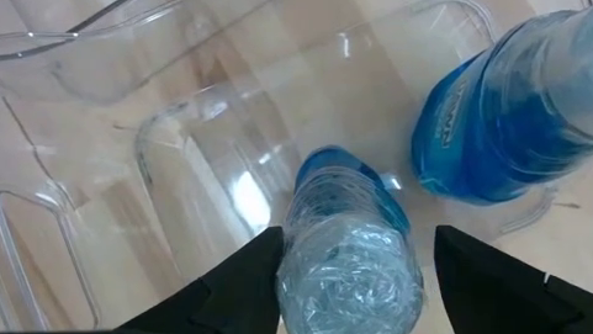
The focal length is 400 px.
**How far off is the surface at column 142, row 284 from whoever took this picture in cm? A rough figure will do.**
26 cm

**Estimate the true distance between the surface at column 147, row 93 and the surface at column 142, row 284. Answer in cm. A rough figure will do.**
12 cm

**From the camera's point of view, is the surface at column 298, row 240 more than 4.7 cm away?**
yes

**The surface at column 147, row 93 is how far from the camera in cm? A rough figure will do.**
26 cm

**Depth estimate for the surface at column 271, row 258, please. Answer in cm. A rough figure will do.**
9 cm

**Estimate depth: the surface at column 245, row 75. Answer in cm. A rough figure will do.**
25 cm

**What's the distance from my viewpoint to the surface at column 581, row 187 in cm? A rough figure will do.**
22 cm

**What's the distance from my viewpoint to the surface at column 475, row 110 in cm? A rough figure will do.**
13 cm

